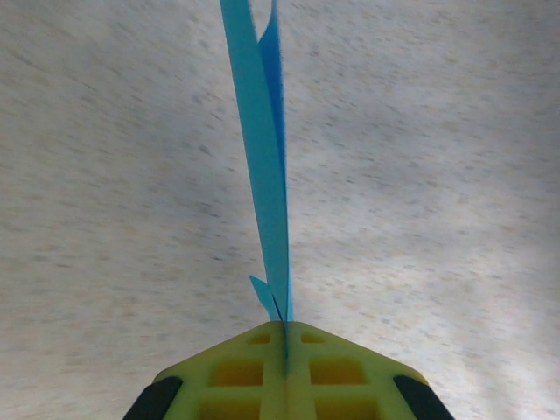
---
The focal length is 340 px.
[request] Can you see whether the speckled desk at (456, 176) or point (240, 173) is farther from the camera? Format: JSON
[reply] {"estimate": "speckled desk at (456, 176)"}
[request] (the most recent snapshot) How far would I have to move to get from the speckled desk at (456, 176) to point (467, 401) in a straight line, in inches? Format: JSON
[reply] {"estimate_in": 6.5}
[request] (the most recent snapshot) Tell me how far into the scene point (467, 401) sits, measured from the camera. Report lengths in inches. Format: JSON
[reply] {"estimate_in": 9.7}
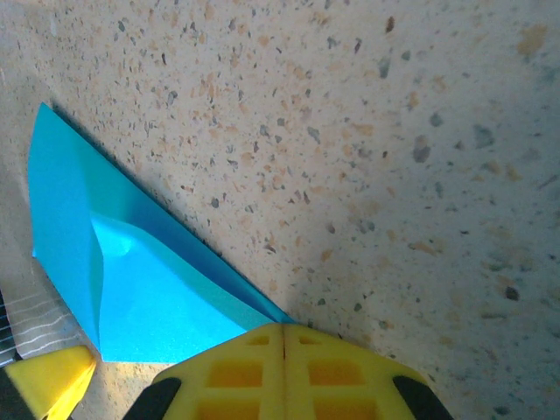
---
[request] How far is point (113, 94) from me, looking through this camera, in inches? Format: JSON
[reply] {"estimate_in": 5.3}
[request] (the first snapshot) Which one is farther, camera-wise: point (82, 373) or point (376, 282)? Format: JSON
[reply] {"estimate": "point (376, 282)"}
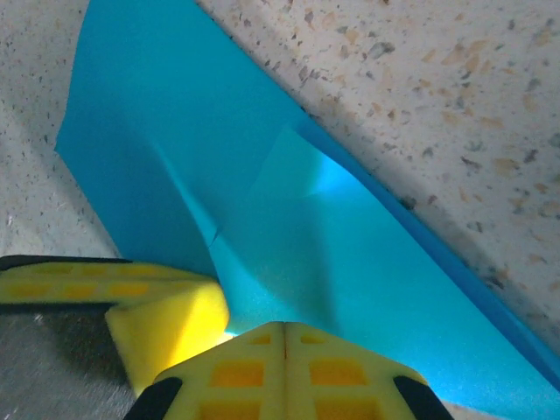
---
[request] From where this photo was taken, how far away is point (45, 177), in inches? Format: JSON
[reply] {"estimate_in": 6.9}
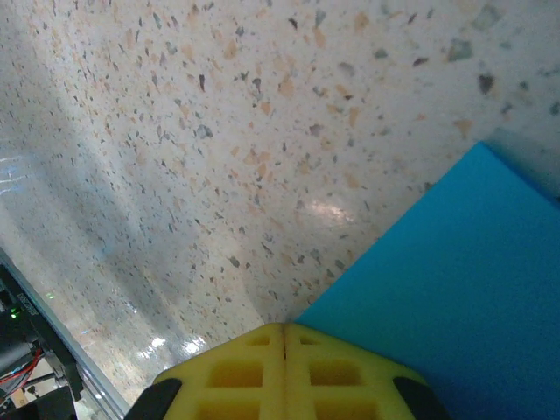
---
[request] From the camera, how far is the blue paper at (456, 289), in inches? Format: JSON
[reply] {"estimate_in": 2.3}
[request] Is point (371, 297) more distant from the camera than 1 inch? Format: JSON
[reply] {"estimate": true}
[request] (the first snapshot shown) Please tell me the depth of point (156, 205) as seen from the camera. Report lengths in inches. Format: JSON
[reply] {"estimate_in": 8.1}
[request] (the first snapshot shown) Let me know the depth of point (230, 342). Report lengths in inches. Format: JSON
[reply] {"estimate_in": 3.1}
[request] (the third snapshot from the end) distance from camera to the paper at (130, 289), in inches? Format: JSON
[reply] {"estimate_in": 5.0}
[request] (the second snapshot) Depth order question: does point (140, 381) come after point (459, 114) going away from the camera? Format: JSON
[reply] {"estimate": true}
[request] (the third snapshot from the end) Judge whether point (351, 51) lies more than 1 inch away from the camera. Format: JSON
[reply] {"estimate": true}
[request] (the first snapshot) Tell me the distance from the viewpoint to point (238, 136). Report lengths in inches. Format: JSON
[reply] {"estimate_in": 8.6}
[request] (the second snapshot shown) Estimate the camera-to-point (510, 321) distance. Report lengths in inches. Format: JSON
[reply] {"estimate_in": 2.2}
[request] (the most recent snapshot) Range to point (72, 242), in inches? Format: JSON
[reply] {"estimate_in": 7.7}
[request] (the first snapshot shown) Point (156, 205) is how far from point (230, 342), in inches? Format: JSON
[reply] {"estimate_in": 5.7}
